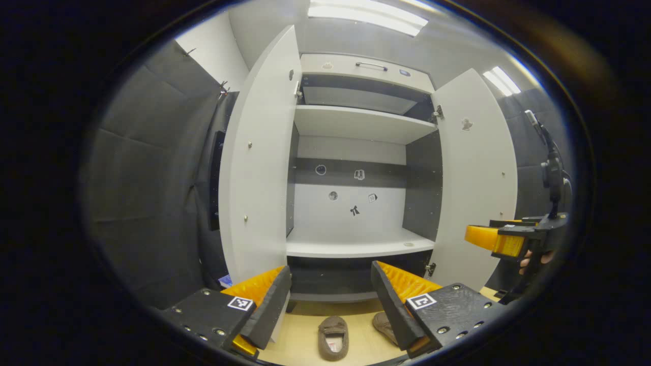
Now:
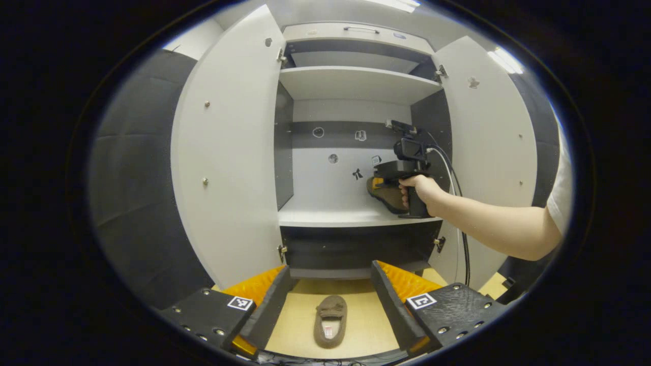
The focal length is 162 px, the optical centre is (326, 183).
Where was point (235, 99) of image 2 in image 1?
[267, 140]
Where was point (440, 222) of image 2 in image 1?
[431, 251]
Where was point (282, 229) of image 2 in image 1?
[288, 258]
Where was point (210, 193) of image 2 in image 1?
[248, 227]
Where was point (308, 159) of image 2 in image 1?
[310, 195]
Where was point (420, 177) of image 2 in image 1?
moved
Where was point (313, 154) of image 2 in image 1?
[314, 191]
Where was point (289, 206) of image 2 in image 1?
[292, 238]
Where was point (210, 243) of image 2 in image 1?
[243, 270]
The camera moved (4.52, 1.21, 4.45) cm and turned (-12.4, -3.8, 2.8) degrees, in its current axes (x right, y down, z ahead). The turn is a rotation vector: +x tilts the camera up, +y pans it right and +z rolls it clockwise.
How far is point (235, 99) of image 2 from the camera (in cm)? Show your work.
Match in image 1: (267, 140)
Lens distortion: too large to triangulate
Depth ~ 16.9 cm
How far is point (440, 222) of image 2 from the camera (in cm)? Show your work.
Match in image 1: (431, 251)
Lens distortion: too large to triangulate
Depth ~ 39.3 cm
